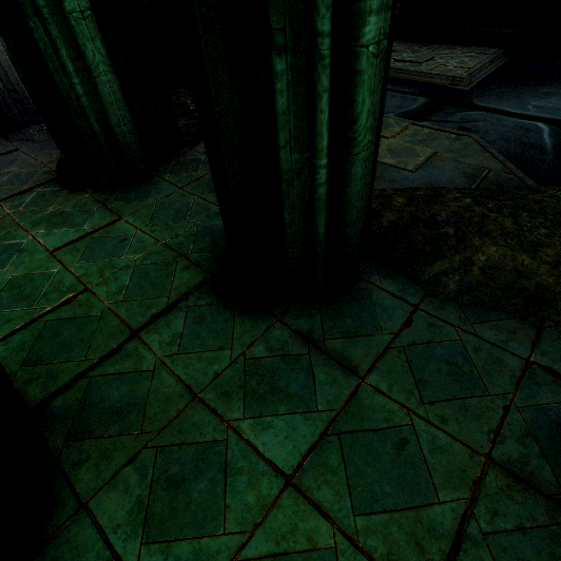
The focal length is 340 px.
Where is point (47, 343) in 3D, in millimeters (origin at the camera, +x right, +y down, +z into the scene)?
(-1814, 484, 2744)

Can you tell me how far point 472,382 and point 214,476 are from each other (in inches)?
68.5

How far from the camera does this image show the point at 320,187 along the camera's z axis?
80.2 inches

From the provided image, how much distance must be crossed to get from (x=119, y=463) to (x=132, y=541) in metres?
0.42

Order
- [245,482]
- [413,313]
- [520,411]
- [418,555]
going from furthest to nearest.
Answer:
[413,313] > [520,411] > [245,482] > [418,555]

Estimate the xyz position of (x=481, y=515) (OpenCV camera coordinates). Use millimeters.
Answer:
(1027, 1190, 1735)

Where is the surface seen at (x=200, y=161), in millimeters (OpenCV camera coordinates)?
(-1128, -1706, 4800)

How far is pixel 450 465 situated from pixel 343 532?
0.70 meters

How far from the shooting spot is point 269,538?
5.75 feet

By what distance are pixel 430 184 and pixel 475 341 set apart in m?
2.58

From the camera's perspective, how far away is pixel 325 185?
6.70 feet

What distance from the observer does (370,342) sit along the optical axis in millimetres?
2541

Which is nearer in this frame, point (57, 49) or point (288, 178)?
point (288, 178)

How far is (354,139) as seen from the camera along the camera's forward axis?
187 centimetres

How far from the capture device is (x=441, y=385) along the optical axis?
2253mm

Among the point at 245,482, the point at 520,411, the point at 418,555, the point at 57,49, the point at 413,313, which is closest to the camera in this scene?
the point at 418,555

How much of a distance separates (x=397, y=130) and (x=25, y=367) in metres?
5.75

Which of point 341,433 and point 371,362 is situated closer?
point 341,433

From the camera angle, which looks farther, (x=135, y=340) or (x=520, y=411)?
(x=135, y=340)

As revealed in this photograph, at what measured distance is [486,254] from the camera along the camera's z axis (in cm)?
282

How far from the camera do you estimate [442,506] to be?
1.80m

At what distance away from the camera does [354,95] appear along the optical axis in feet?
5.62

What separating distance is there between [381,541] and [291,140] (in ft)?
7.13
